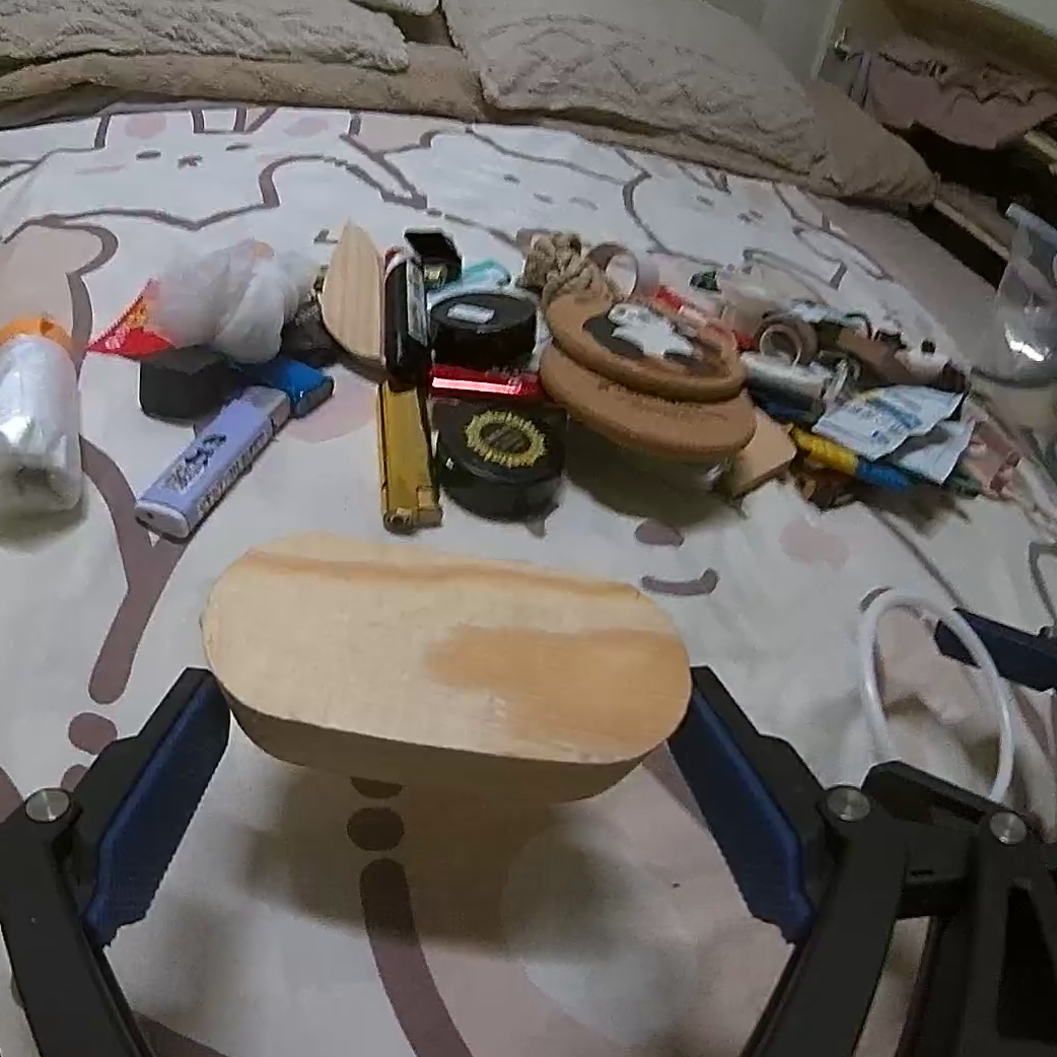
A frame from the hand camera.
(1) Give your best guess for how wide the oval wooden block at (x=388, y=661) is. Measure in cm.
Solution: The estimated width of the oval wooden block at (x=388, y=661) is 4.0 cm.
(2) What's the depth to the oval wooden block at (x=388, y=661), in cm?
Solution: The oval wooden block at (x=388, y=661) sits 9.8 cm from the camera.
